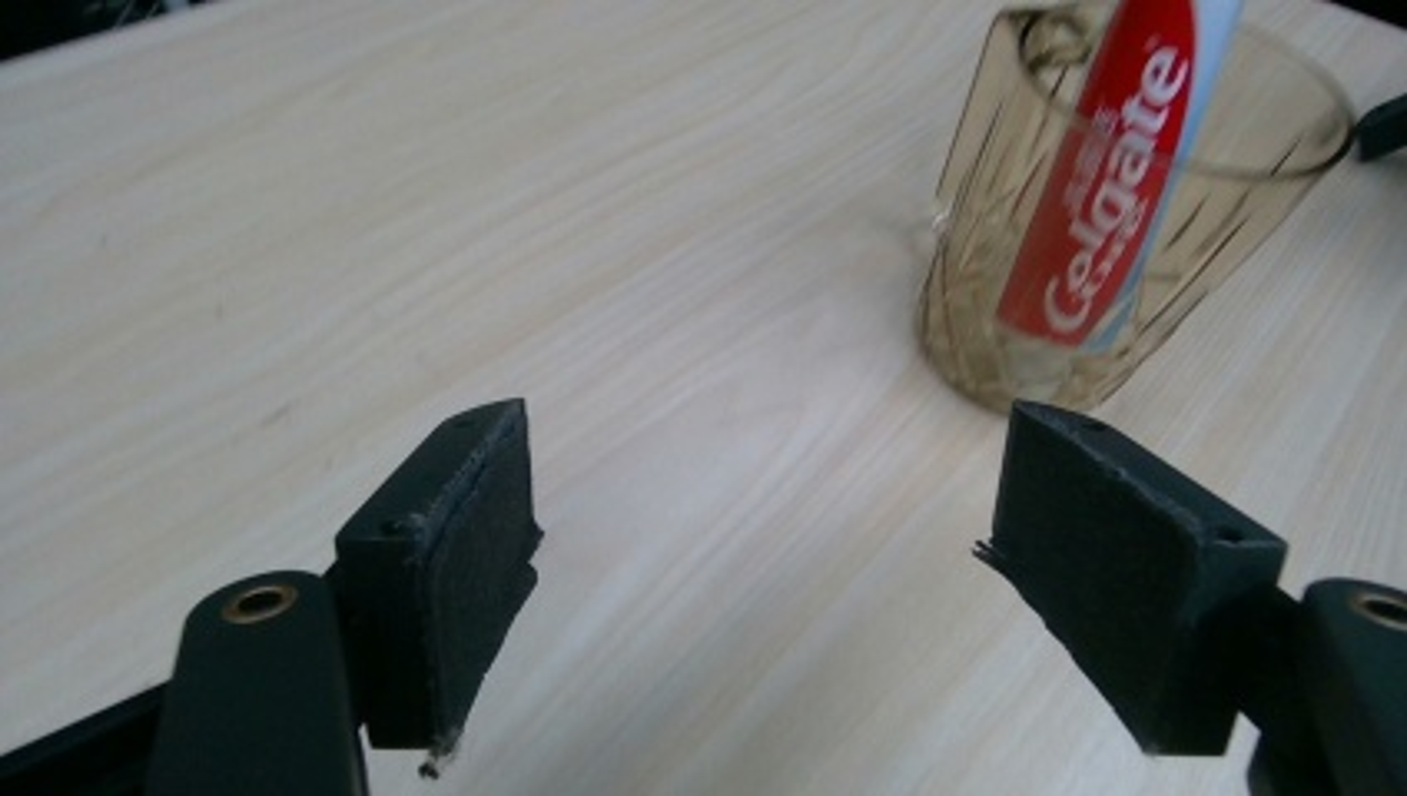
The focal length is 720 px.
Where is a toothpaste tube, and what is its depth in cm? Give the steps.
Location: (1149, 77)
Opposite edges: (1064, 143), (1170, 182)
Apparent span = sqrt((1170 - 1064)**2 + (182 - 143)**2) = 113 px
Physical span ~ 2.5 cm
Depth = focal length * physical span / apparent span = 720 * 2.5 / 113 = 15.9 cm
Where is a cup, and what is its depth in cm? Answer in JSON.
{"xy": [1272, 140], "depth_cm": 18.6}
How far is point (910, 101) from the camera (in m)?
0.339
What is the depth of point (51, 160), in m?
0.281
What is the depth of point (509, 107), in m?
0.318
